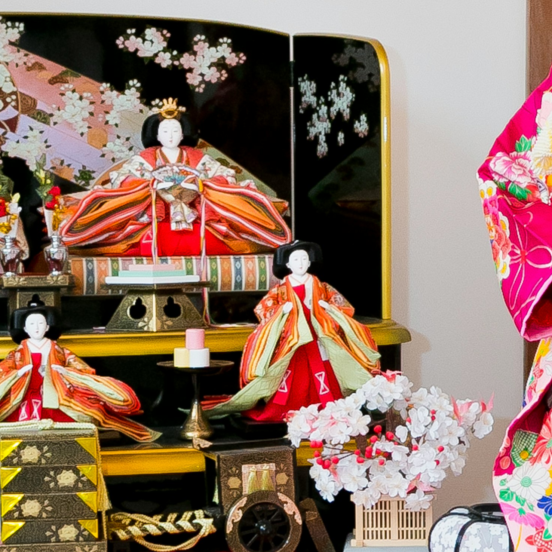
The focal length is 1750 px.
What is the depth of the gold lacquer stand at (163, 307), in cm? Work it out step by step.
Endpoints: (111, 316), (207, 315)
Real size ~ 17.2 cm
Size in pixels = sqrt((207 - 111)**2 + (316 - 315)**2) = 96 px
Distance = focal length * real size / size in pixels = 1750 * 17.2 / 96 = 313.5 cm
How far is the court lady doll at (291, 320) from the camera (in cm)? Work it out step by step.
Endpoints: (307, 240), (232, 414)
Real size ~ 31.4 cm
Size in pixels = sqrt((307 - 232)**2 + (414 - 240)**2) = 189 px
Distance = focal length * real size / size in pixels = 1750 * 31.4 / 189 = 290.7 cm
